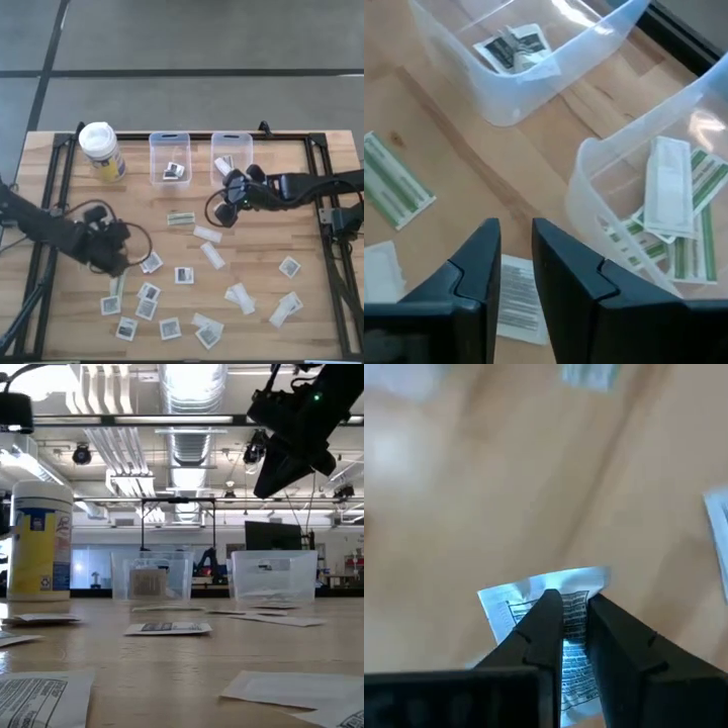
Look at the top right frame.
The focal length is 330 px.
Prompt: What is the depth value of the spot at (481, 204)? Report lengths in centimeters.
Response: around 26.5 centimeters

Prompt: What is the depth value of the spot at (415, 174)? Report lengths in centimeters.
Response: around 26.4 centimeters

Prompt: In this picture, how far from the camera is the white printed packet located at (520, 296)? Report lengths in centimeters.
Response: around 24.2 centimeters

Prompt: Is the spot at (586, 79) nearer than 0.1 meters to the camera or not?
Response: no

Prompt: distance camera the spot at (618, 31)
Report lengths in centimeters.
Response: around 30.3 centimeters

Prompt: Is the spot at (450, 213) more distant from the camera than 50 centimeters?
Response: no

